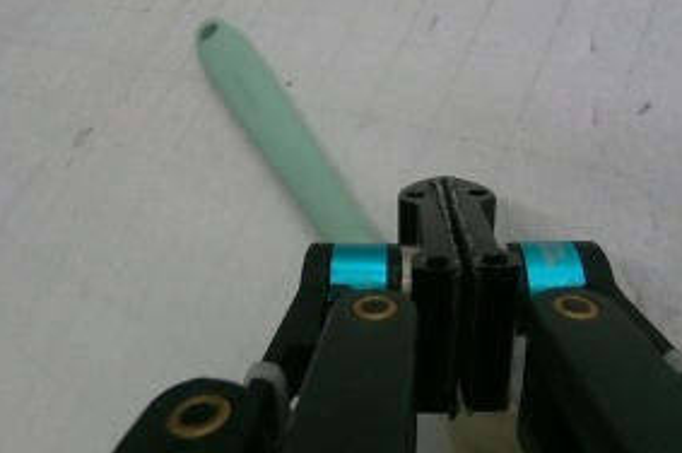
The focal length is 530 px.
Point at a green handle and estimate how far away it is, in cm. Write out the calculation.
Position in the image: (244, 80)
Opposite edges: (263, 152), (302, 124)
Apparent size = sqrt((302 - 263)^2 + (152 - 124)^2) = 48 px
Real size: about 1.3 cm
Distance = focal length * real size / apparent size = 530 * 1.3 / 48 = 14.4 cm
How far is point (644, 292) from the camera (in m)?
0.095
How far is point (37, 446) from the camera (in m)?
0.133
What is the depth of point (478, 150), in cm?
12.0
